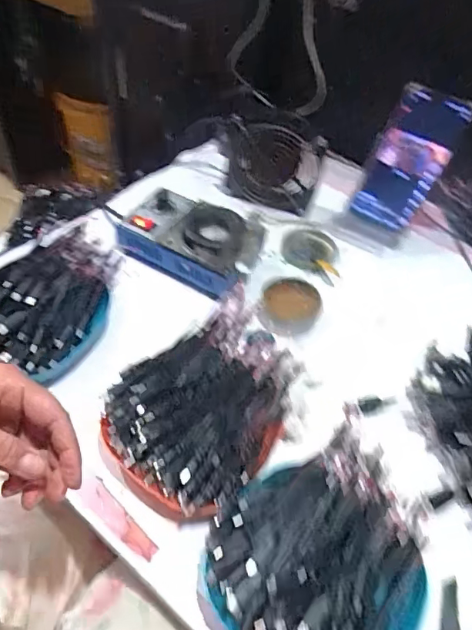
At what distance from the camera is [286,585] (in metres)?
0.341

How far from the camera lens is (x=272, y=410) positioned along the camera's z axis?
0.436 metres

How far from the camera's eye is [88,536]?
0.498 m

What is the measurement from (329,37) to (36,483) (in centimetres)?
65.6

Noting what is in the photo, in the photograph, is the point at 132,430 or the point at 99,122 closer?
the point at 132,430

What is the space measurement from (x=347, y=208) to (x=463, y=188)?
0.150 metres

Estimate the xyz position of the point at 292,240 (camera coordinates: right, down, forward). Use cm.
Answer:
(6.9, -9.3, 62.5)

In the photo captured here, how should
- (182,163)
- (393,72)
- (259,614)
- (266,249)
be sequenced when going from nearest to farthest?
1. (259,614)
2. (266,249)
3. (182,163)
4. (393,72)

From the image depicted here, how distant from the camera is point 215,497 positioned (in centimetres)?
39.0

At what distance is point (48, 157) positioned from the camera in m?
1.392

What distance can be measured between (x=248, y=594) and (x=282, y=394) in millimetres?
159

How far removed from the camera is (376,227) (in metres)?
0.648

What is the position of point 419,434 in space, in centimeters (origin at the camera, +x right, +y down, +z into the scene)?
(16.5, 10.8, 47.6)

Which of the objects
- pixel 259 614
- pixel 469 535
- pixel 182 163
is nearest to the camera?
pixel 259 614

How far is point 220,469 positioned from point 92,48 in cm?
93.7

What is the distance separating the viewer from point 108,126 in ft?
3.993

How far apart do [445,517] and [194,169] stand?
0.496 metres

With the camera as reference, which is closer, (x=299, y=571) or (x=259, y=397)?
(x=299, y=571)

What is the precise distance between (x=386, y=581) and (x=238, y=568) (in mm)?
99

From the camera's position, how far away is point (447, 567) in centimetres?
40.3

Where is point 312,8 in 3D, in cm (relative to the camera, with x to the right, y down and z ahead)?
(9.8, -39.8, 64.4)

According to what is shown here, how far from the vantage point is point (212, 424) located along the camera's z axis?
16.14 inches

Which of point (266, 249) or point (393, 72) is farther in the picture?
point (393, 72)
